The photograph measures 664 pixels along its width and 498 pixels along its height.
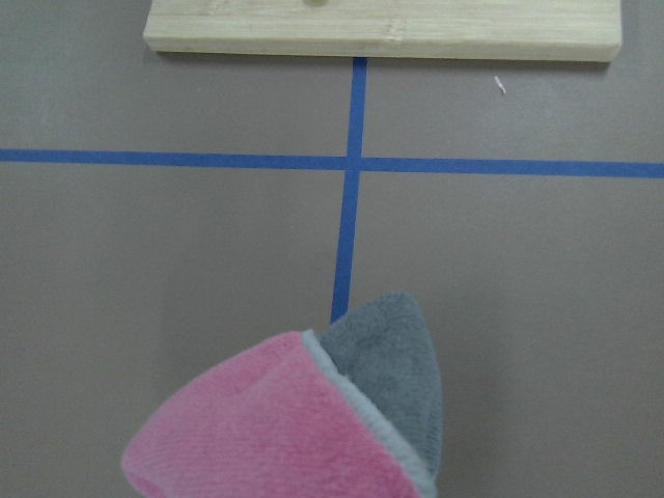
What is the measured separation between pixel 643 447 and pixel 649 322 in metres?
0.07

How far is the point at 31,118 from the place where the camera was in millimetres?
364

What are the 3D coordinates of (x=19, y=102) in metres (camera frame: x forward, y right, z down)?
(0.369, -0.243, -0.112)

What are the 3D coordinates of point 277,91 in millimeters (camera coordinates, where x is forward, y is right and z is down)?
(340, -40, -111)

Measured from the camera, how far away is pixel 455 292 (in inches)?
11.35

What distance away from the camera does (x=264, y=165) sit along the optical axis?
12.87 inches

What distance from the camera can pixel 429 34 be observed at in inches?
12.56

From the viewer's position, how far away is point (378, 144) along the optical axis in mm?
320

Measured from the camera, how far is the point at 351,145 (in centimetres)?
32.2

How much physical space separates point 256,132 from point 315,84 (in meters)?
0.05

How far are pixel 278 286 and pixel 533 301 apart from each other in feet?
0.50

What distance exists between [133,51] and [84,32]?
50 mm

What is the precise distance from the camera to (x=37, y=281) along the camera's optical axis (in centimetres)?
32.6

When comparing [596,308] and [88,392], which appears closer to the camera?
[596,308]

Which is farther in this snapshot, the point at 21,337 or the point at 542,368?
the point at 21,337

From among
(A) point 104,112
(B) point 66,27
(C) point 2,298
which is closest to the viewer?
(C) point 2,298

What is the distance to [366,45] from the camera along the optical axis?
1.074ft

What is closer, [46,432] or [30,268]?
[46,432]

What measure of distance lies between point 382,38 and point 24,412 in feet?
1.10

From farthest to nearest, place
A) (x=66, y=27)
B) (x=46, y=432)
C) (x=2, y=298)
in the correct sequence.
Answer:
(x=66, y=27) > (x=2, y=298) > (x=46, y=432)

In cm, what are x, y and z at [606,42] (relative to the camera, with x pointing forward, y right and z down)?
(30.4, 17.4, -13.1)

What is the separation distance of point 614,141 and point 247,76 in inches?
9.83

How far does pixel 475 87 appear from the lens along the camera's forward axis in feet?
1.05
